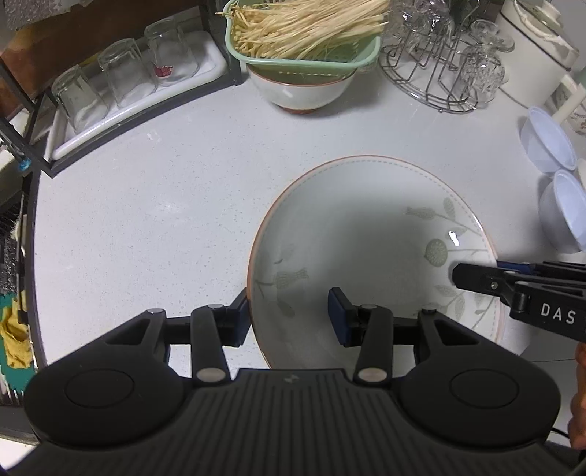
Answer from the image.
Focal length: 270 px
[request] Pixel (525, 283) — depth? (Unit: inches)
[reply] 4
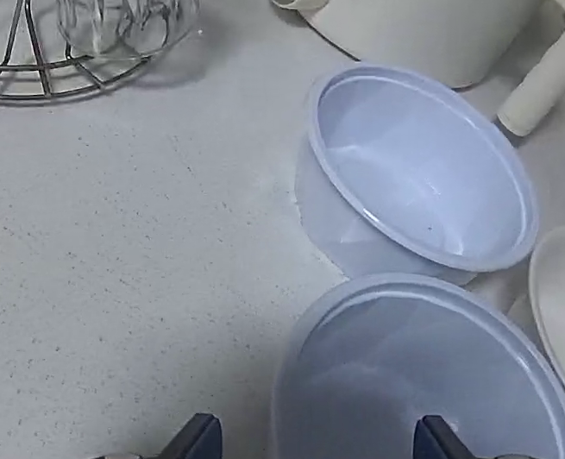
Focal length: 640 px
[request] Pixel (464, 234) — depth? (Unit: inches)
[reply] 12
